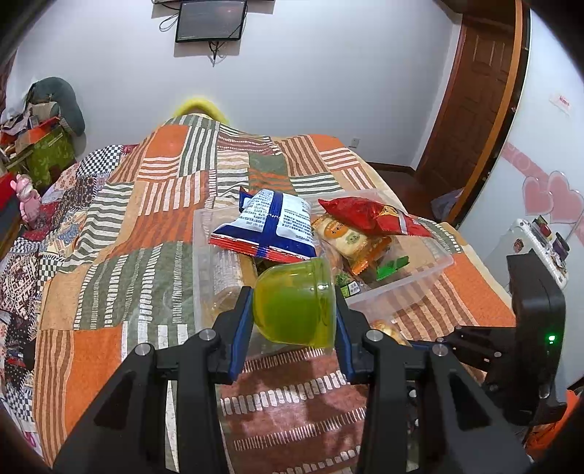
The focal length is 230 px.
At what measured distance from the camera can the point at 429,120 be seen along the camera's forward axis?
1785 mm

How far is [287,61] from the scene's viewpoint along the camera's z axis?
1.16 m

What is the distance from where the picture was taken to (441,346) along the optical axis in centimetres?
6.4

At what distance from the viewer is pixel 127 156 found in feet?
1.73

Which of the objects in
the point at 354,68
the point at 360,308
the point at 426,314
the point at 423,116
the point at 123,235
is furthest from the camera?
the point at 423,116

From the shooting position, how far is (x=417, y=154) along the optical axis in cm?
205.3

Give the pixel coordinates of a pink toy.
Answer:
[27, 197]

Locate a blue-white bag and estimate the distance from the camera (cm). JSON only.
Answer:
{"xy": [266, 230], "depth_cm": 18.4}

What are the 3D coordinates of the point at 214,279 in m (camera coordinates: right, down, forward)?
(-0.061, 0.033, 0.165)

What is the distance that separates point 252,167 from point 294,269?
0.49 m

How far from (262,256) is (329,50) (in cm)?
165.9

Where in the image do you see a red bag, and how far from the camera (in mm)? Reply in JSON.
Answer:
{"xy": [372, 215], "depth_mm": 211}

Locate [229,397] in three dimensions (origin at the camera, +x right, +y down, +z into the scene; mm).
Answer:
(-56, 143, 154)

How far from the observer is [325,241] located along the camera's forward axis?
0.24m

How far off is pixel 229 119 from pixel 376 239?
147.5 centimetres

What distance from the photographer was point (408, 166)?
2.18 meters

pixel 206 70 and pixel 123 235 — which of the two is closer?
pixel 123 235

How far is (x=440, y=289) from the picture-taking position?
25.9 centimetres

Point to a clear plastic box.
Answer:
[412,281]

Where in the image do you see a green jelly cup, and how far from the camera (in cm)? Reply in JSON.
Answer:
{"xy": [296, 305], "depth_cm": 9.8}

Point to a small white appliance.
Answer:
[537,248]

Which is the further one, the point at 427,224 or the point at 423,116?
the point at 423,116

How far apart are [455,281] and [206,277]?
0.33m
